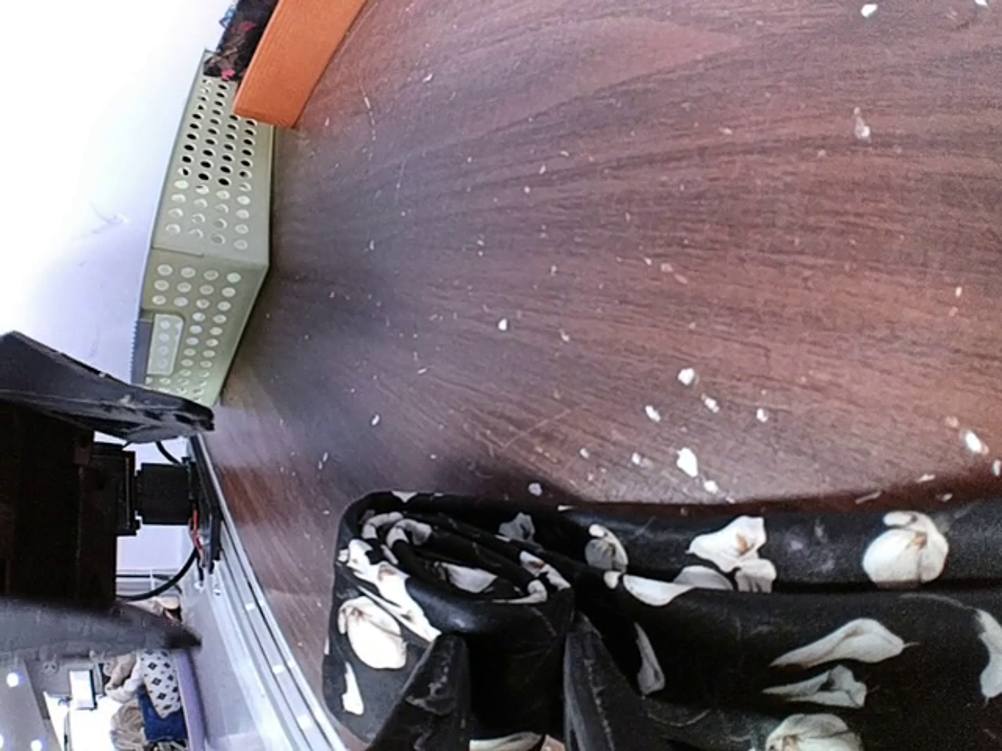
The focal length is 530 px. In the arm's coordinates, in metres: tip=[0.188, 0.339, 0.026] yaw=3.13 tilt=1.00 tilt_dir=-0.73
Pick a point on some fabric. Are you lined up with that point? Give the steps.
Fabric: pixel (495, 626)
Where the gripper would land if lowered straight down: (516, 658)
Gap right in the image ~ 0.007 m, after correcting for the viewing angle (in raw pixels, the point is left of the landing spot)
Gap up in the image ~ 0.011 m
Image right, in the arm's axes = (cos(yaw), sin(yaw)) = (cos(3.13), sin(3.13)) = (-1.000, 0.012)
Image up, in the arm's axes = (-sin(yaw), cos(yaw)) = (-0.012, -1.000)
Move = gap right * image right + gap up * image up = 0.007 * (-1.000, 0.012) + 0.011 * (-0.012, -1.000) = (-0.007, -0.011) m
Goal = tip + move = (0.188, 0.339) + (-0.007, -0.011) = (0.181, 0.328) m
Length of the move = sqrt((-0.007)**2 + (-0.011)**2) = 0.013 m
Lined up (within 0.02 m)? 0.013 < 0.02, so yes
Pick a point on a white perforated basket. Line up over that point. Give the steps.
White perforated basket: pixel (207, 265)
Where the gripper would land if lowered straight down: (516, 658)
Gap right in the image ~ -0.252 m
Gap up in the image ~ 0.160 m
Image right, in the arm's axes = (cos(yaw), sin(yaw)) = (cos(3.13), sin(3.13)) = (-1.000, 0.012)
Image up, in the arm's axes = (-sin(yaw), cos(yaw)) = (-0.012, -1.000)
Move = gap right * image right + gap up * image up = -0.252 * (-1.000, 0.012) + 0.160 * (-0.012, -1.000) = (0.250, -0.163) m
Goal = tip + move = (0.188, 0.339) + (0.250, -0.163) = (0.438, 0.176) m
Length of the move = sqrt(0.250**2 + (-0.163)**2) = 0.298 m
Lined up before the move (within 0.02 m)? 0.298 >= 0.02, so no
